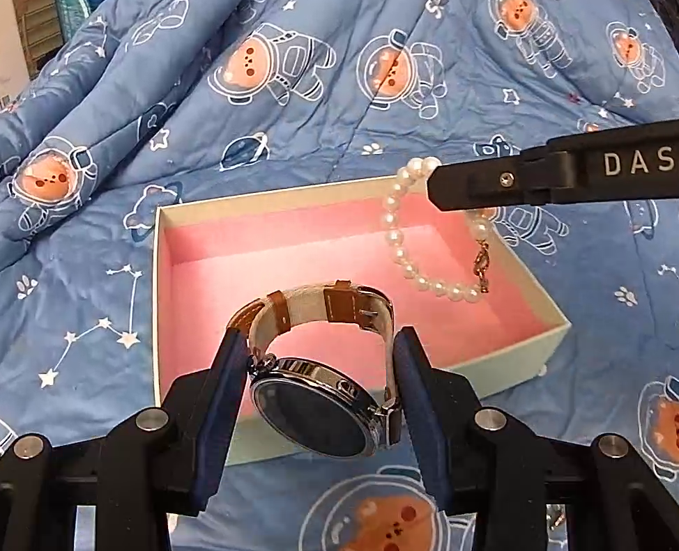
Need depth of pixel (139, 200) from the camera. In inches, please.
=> 12.3 inches.
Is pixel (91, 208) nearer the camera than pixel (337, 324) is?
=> No.
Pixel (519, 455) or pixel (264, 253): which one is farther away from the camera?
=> Pixel (264, 253).
